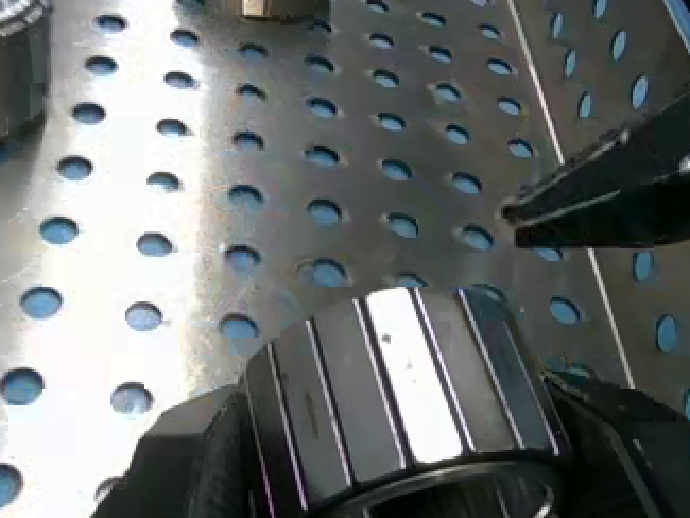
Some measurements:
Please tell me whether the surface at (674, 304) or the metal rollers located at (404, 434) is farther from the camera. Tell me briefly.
It would be the surface at (674, 304).
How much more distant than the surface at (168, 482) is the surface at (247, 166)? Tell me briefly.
The surface at (247, 166) sits 8.2 centimetres further back.
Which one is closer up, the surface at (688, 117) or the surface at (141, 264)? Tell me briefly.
Pretty sure it's the surface at (688, 117).
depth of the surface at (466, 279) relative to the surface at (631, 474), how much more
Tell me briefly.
8.2 centimetres.
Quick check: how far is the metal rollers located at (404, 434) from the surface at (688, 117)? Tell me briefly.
Estimated: 4.4 centimetres.
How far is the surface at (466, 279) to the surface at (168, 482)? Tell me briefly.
It's about 9.0 centimetres.
